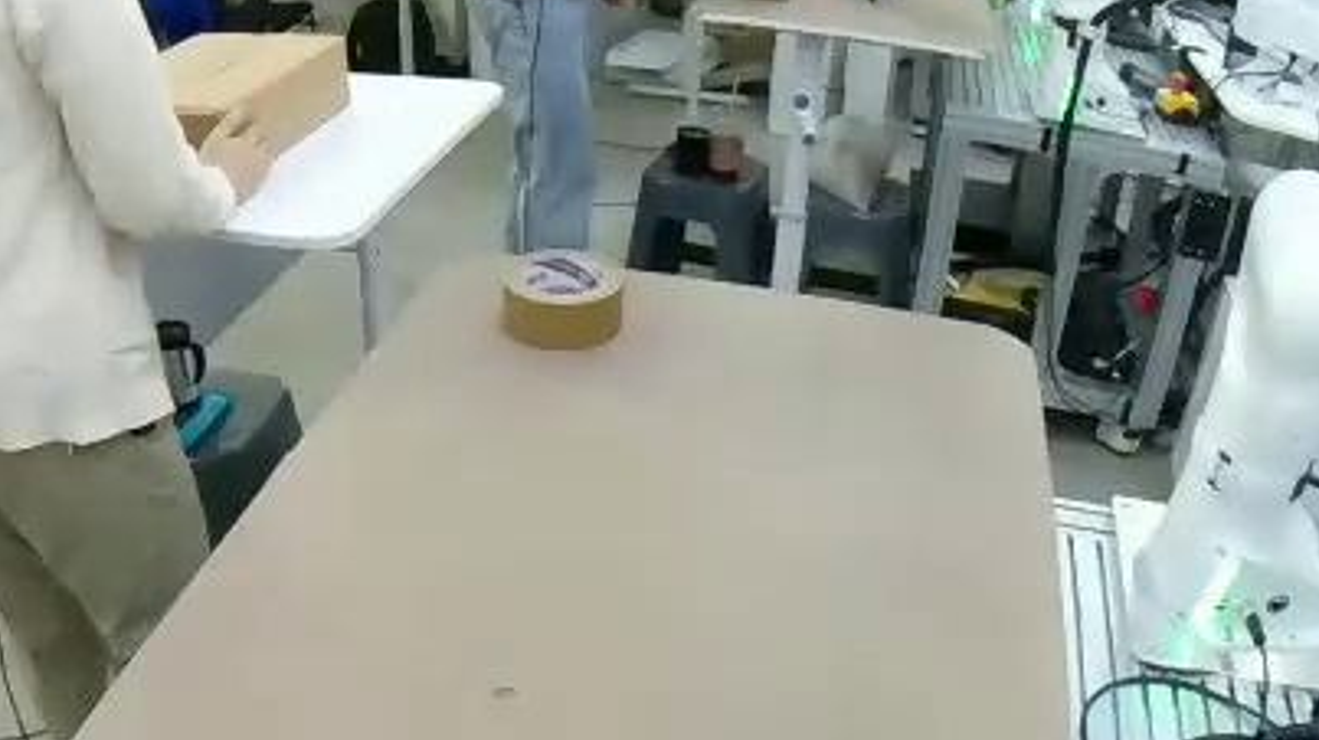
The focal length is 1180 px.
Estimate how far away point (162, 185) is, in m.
1.022
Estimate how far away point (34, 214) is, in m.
1.017
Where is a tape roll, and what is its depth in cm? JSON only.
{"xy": [561, 293], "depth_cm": 104.5}
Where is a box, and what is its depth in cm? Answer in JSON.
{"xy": [286, 73], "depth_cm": 141.9}
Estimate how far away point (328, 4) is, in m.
3.832
